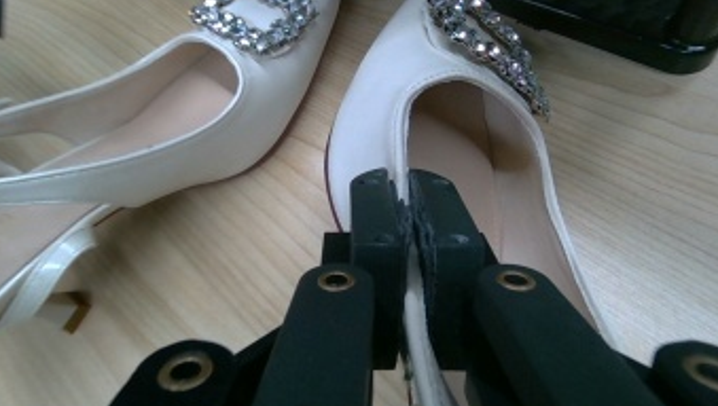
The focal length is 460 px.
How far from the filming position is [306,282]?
0.237 ft

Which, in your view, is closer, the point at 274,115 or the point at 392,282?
the point at 392,282

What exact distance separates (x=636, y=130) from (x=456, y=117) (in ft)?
0.238

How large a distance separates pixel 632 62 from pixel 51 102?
0.248 metres

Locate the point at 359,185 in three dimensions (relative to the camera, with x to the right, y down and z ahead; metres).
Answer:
(0.000, -0.004, 0.100)

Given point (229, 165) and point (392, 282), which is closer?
point (392, 282)

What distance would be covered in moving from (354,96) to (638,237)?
0.377ft

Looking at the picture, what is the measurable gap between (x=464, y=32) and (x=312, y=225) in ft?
0.335

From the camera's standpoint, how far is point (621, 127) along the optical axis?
18.1cm

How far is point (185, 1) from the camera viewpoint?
0.932ft

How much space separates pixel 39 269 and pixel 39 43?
21.9 centimetres

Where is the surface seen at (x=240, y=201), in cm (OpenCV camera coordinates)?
(-5.7, -0.1, 22.1)

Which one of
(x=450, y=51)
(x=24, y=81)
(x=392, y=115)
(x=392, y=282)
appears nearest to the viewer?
(x=392, y=282)

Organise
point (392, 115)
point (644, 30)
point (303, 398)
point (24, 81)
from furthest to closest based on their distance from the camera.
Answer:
1. point (24, 81)
2. point (644, 30)
3. point (392, 115)
4. point (303, 398)

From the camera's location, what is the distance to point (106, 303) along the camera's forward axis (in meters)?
0.223

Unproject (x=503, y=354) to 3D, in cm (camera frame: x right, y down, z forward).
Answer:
(1.9, 2.0, 6.2)

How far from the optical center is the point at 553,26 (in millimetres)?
200

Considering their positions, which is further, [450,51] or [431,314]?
[450,51]

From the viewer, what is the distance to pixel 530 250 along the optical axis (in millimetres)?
171

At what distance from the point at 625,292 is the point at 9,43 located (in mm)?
405

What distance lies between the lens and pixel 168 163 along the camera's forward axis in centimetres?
18.2

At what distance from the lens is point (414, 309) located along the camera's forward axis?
84mm

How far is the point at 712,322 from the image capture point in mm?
152
